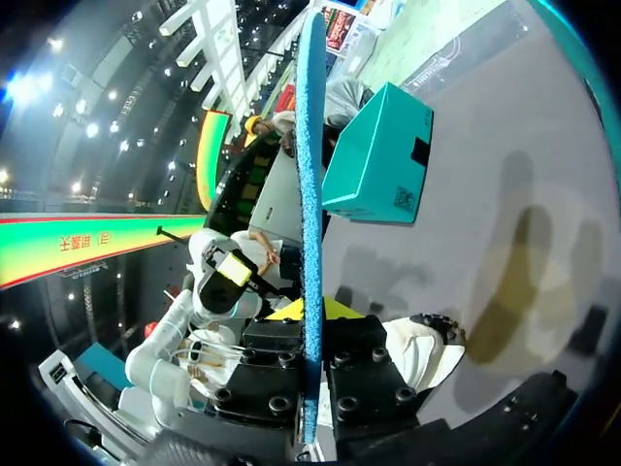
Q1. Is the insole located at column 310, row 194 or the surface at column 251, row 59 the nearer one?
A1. The insole located at column 310, row 194.

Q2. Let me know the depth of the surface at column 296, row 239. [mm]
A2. 2642mm.

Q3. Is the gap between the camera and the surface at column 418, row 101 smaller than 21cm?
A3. No.

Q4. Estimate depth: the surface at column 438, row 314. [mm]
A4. 244mm.

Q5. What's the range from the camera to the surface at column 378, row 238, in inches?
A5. 19.8in.

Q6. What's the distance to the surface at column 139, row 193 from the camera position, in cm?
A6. 448.0cm.

